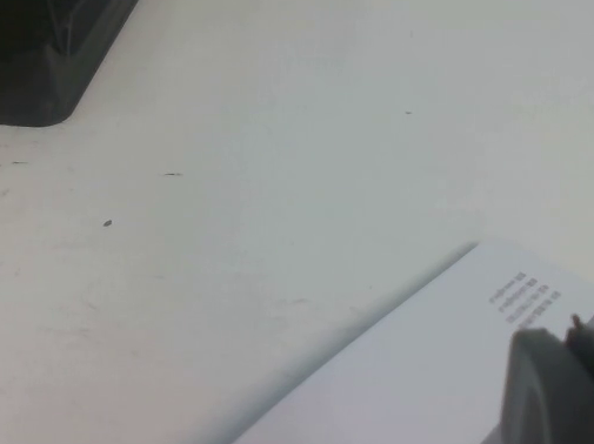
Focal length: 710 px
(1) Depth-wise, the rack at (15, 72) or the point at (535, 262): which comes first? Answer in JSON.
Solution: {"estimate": "point at (535, 262)"}
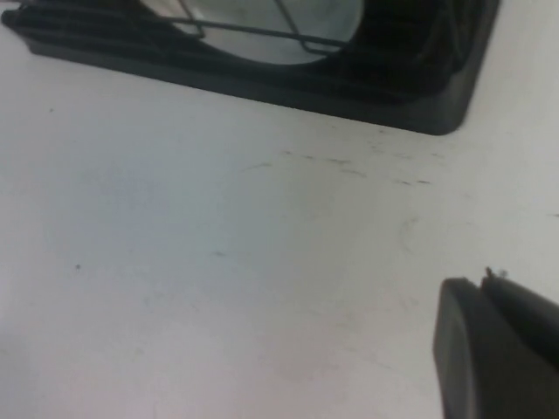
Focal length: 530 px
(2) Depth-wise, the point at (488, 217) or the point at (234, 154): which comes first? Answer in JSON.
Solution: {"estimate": "point at (488, 217)"}
